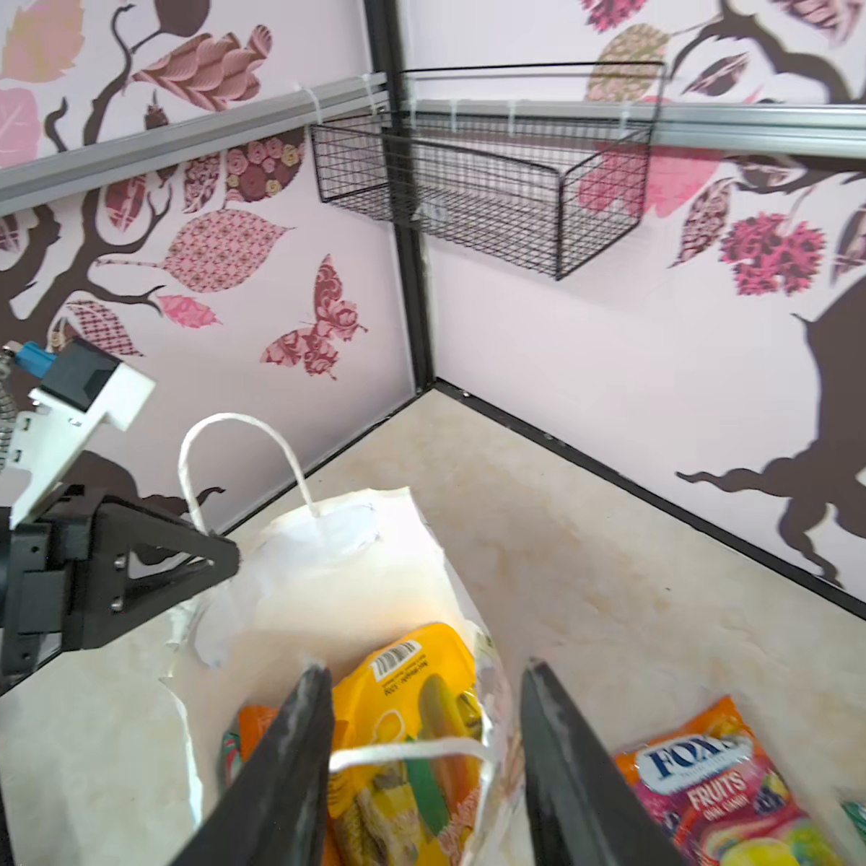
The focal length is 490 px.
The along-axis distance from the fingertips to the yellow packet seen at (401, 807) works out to 124 millimetres.
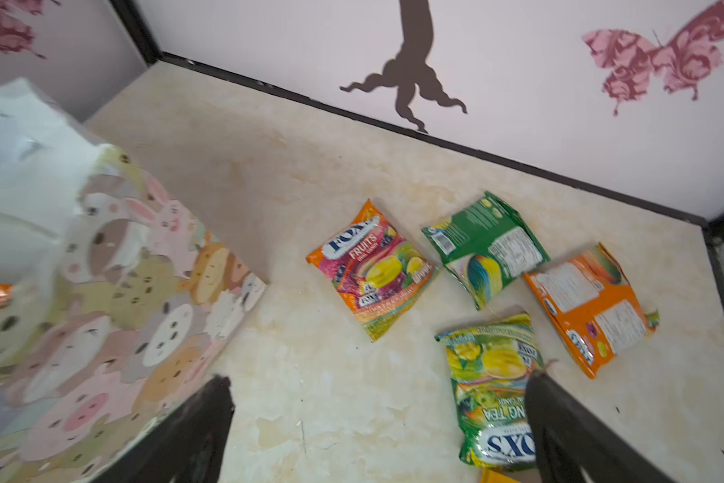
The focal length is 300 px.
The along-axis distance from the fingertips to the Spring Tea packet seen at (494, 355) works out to 198 millimetres.
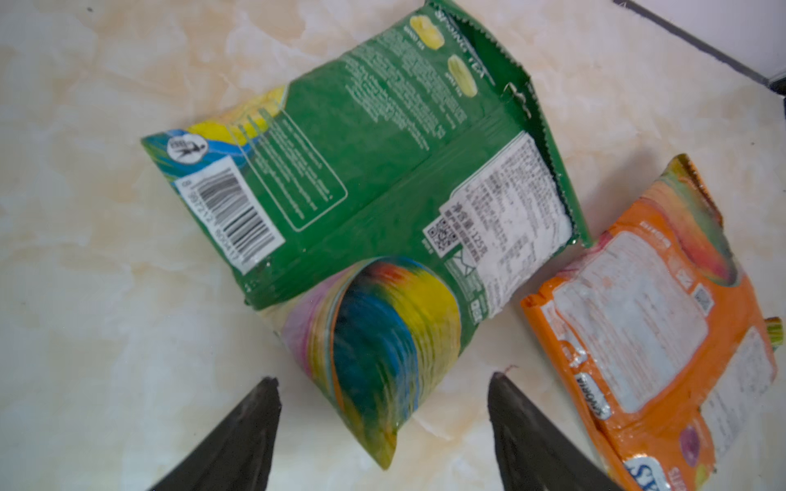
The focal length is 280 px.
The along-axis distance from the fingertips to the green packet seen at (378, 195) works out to 30 millimetres.
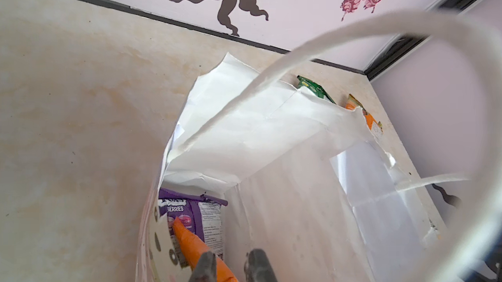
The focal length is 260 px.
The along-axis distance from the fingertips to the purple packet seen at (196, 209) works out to 183 millimetres.
